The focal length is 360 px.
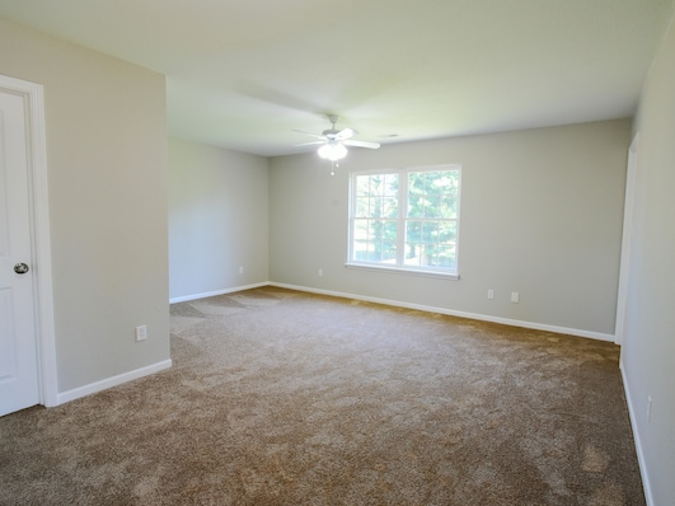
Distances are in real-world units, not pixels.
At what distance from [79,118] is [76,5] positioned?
0.79m

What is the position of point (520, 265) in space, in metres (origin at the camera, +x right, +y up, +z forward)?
(2.30, -0.15, 4.45)

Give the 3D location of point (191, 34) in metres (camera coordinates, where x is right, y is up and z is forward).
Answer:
(-0.93, 1.39, 2.36)

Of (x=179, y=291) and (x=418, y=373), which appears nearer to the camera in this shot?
(x=418, y=373)

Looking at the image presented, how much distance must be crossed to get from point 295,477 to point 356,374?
131 centimetres

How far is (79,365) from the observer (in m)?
2.78

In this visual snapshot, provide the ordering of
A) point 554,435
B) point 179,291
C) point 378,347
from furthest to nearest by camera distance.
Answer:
1. point 179,291
2. point 378,347
3. point 554,435

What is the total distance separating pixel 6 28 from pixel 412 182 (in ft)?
14.6

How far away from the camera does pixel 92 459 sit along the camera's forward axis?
2110 mm

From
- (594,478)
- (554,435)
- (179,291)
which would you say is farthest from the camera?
(179,291)

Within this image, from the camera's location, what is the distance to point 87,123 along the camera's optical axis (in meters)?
2.69

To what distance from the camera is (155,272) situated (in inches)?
125

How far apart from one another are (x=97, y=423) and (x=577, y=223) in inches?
189

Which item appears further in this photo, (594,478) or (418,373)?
(418,373)

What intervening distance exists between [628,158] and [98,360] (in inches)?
208

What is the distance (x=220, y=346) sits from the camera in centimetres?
386

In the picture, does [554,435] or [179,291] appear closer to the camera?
[554,435]

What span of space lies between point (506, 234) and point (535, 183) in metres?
0.70

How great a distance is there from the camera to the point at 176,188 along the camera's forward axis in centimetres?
560

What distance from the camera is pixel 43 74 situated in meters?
2.49

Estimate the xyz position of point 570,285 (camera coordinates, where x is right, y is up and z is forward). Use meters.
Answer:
(2.73, -0.38, 4.14)

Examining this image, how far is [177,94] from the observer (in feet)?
11.5

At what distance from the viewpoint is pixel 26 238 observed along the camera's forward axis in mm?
2534
